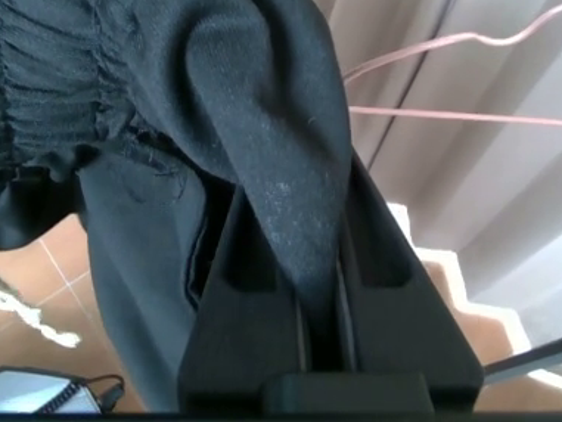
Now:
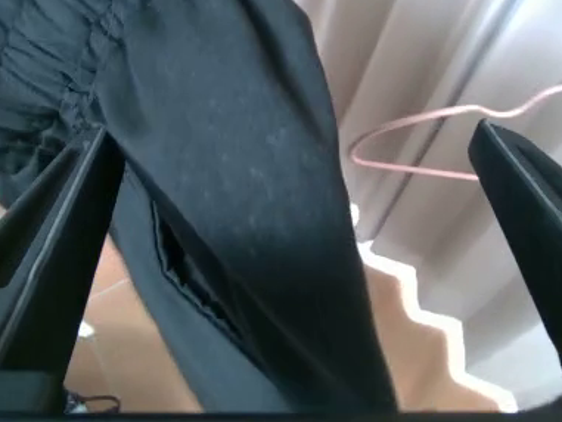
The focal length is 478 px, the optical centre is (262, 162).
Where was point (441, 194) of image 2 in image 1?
[427, 131]
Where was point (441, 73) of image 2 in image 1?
[414, 5]
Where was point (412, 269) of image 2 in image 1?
[403, 207]
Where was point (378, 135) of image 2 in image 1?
[357, 76]
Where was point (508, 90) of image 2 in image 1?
[492, 15]
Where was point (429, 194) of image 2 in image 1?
[415, 132]
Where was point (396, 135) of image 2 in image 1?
[374, 73]
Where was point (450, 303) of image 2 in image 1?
[443, 238]
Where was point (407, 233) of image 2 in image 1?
[395, 174]
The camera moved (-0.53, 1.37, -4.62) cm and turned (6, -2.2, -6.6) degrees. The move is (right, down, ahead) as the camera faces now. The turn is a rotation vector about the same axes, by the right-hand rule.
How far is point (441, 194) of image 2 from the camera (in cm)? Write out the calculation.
Same point in image 1: (427, 131)
Lens distortion: small
Without the rotation = (427, 131) rotated by (-6, 2.2, 6.6) degrees = (448, 201)
Parallax in x = 448 - 441 = 7 px, too small to triangulate
Estimated depth: about 107.2 cm
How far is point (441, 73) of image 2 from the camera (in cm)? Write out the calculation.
Same point in image 1: (414, 5)
Lens distortion: small
Without the rotation = (414, 5) rotated by (-6, 2.2, 6.6) degrees = (444, 76)
Parallax in x = 444 - 441 = 3 px, too small to triangulate
Estimated depth: about 92.3 cm
